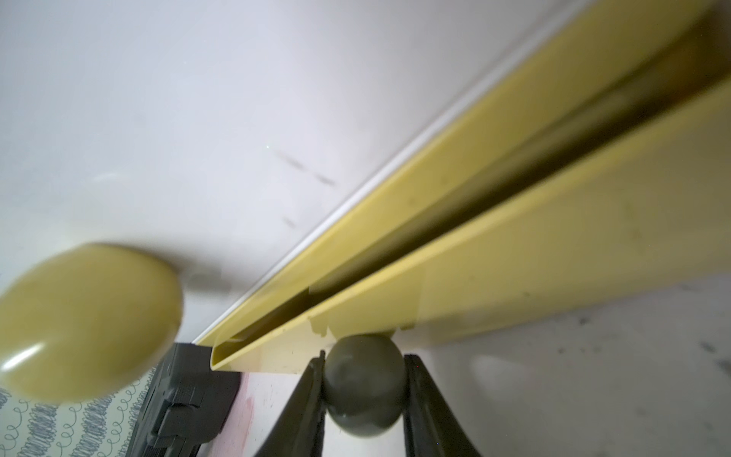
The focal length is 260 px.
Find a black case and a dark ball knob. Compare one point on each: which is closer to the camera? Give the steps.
Black case: pixel (191, 394), depth ≈ 24.1 cm
Dark ball knob: pixel (364, 362), depth ≈ 7.9 cm
Compare the depths: 7.9 < 24.1
Answer: dark ball knob
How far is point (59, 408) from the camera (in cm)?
37.9
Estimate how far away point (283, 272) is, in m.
0.063
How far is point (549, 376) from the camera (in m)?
0.076
